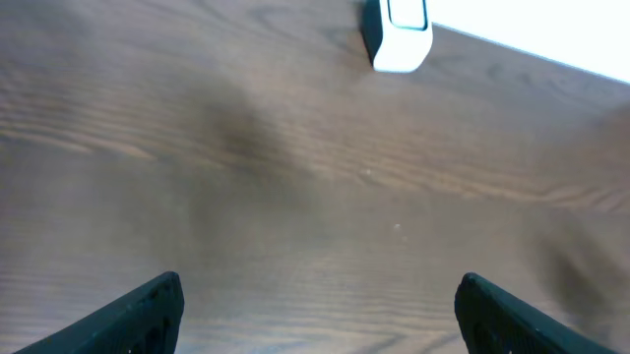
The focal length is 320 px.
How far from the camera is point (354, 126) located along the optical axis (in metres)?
0.449

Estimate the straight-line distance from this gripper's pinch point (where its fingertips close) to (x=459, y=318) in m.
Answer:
0.044

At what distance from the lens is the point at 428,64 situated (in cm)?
55.5

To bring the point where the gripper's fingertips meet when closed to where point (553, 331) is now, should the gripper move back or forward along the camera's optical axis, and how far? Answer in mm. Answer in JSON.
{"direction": "back", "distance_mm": 34}

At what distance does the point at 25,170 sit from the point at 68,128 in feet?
0.180

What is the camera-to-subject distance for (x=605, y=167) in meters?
0.620

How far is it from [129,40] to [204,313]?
1.079 ft

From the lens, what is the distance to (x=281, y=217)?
1.192 ft

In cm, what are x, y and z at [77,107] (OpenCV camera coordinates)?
(-25.4, -7.4, 33.4)

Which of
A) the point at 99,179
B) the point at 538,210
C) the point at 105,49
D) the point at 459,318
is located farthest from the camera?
the point at 538,210

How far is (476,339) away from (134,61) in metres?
0.430

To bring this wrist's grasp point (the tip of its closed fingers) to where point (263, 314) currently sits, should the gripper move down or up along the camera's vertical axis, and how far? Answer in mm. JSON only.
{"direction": "down", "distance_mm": 104}

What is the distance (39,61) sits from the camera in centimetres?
33.9

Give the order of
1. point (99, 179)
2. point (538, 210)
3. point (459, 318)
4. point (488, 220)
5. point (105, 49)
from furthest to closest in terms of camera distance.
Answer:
point (538, 210) > point (488, 220) > point (105, 49) > point (99, 179) > point (459, 318)

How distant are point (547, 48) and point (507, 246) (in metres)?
0.478

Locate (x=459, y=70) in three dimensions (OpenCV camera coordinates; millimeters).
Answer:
(257, -195, 578)

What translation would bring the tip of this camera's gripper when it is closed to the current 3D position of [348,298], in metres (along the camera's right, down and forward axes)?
(0.036, 0.101, 0.259)

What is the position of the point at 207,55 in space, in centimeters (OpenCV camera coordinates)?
(-14.3, -15.8, 41.2)

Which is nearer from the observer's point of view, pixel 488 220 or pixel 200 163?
pixel 200 163

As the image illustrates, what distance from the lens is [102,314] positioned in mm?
68

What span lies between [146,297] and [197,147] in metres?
0.305

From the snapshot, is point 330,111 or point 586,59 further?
point 586,59

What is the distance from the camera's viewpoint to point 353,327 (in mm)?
344

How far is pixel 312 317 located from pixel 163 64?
1.121 ft

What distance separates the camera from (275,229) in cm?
35.6

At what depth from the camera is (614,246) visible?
53.9 centimetres

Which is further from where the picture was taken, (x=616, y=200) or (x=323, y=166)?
(x=616, y=200)
